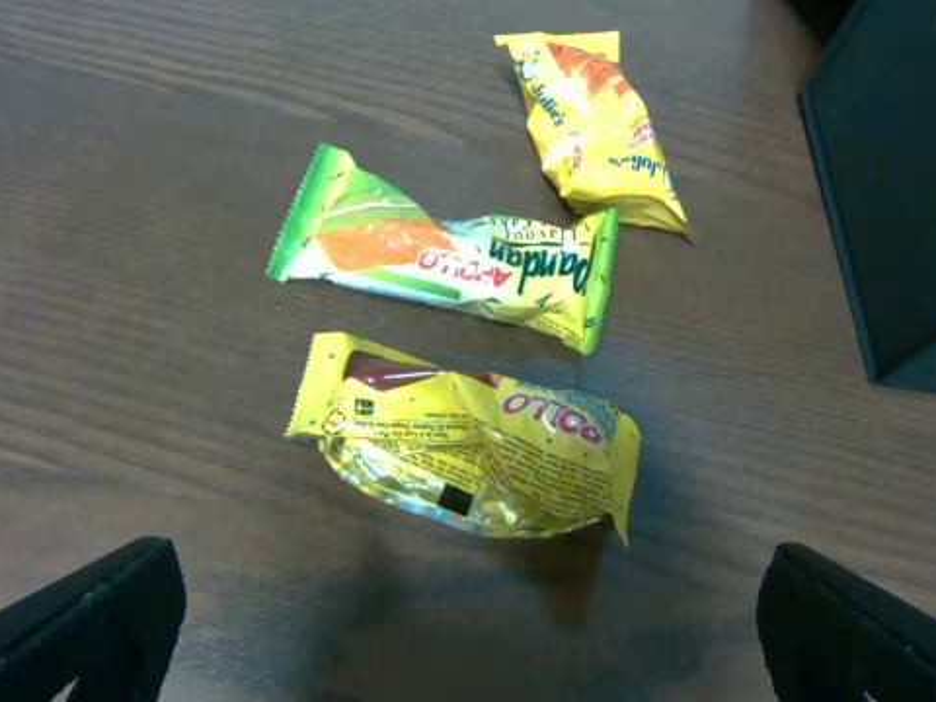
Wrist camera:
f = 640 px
### How far forward must the end effector still travel before its fingertips draw level with the crinkled yellow snack packet located at (498, 455)?
82 millimetres

### Sighting down the gripper, is the crinkled yellow snack packet located at (498, 455) within 20 millimetres of that line? Answer yes or no.
no

